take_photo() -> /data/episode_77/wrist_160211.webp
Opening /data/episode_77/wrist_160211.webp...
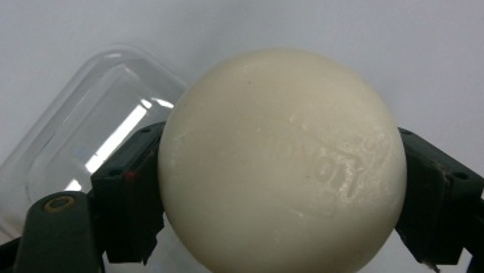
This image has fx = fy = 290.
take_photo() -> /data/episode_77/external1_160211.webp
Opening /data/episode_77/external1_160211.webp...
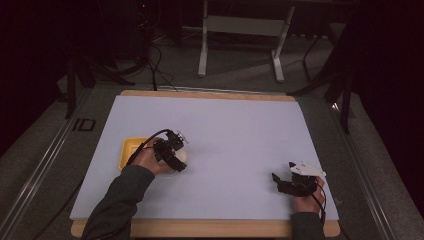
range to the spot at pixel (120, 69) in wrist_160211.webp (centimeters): 14.5
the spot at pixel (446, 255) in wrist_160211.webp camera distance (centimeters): 7.0
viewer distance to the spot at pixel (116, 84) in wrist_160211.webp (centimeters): 14.5
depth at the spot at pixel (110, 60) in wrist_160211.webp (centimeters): 14.6
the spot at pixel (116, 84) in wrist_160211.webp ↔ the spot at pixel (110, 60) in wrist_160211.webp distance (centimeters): 1.3
